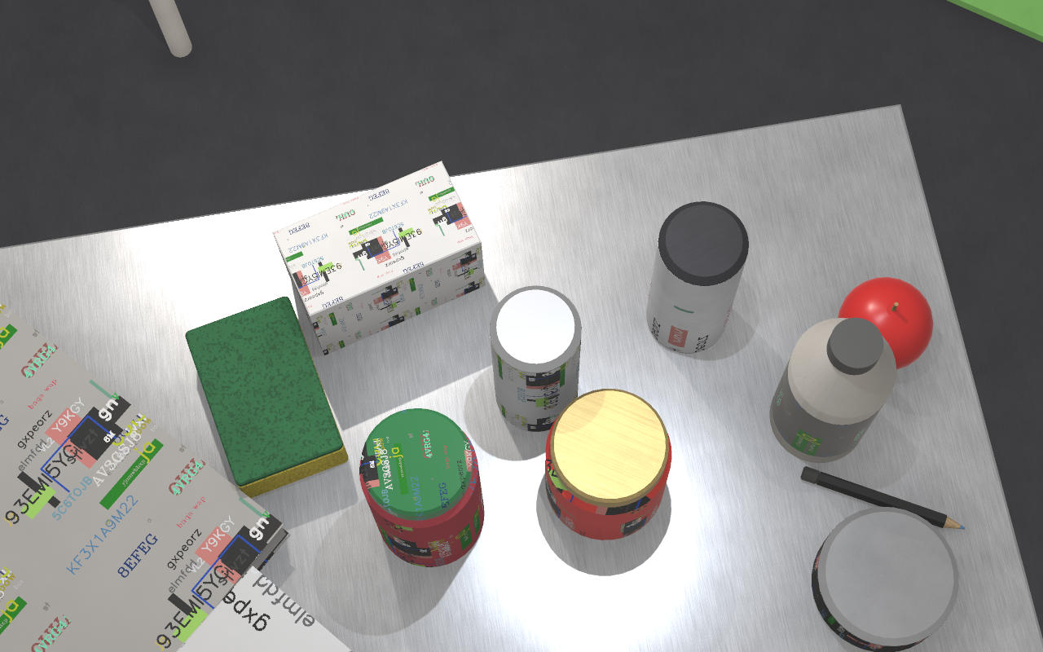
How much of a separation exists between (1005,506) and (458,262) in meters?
0.377

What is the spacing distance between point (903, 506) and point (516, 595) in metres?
0.248

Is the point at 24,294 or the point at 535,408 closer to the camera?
the point at 535,408

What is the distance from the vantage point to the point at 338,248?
107.6 centimetres

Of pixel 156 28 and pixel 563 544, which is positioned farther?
pixel 156 28

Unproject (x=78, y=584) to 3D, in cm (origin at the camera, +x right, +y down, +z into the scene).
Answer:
(-26.9, 15.7, 106.0)

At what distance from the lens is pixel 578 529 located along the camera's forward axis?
1.078 metres

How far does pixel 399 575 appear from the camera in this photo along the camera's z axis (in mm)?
1089

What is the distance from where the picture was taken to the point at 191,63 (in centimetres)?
218.3

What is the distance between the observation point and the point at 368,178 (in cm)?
212.9

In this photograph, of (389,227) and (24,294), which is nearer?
(389,227)

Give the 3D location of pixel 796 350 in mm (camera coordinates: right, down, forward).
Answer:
(161, 14, 1022)

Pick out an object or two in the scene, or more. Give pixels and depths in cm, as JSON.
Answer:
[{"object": "can", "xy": [696, 275], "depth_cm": 100.8}, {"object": "sponge", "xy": [266, 397], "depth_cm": 108.7}]

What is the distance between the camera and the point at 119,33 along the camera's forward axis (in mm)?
2198

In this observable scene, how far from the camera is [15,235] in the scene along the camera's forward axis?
211.0 cm

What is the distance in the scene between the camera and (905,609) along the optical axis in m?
1.043

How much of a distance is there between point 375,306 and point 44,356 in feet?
0.703

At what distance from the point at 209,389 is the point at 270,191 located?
106.1cm
